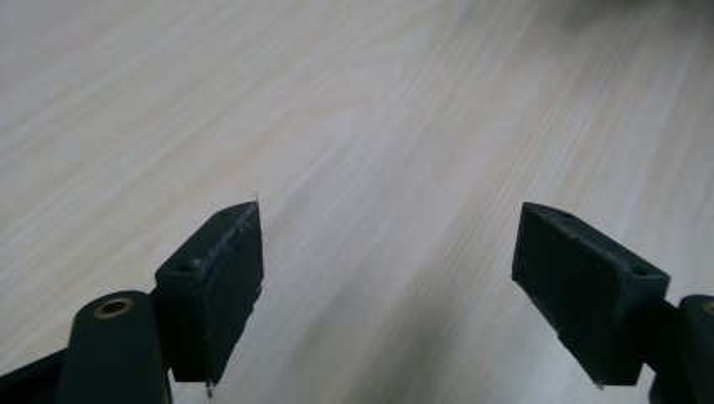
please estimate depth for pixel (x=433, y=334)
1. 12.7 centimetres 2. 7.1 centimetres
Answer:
1
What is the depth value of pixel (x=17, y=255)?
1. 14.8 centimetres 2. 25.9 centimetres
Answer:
1
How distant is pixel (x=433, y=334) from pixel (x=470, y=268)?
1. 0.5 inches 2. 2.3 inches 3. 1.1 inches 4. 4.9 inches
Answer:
3
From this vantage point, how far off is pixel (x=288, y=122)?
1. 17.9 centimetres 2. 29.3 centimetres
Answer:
1
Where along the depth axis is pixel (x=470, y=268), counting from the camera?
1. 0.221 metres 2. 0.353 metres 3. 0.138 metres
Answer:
3
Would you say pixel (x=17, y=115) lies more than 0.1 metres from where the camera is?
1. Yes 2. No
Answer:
1
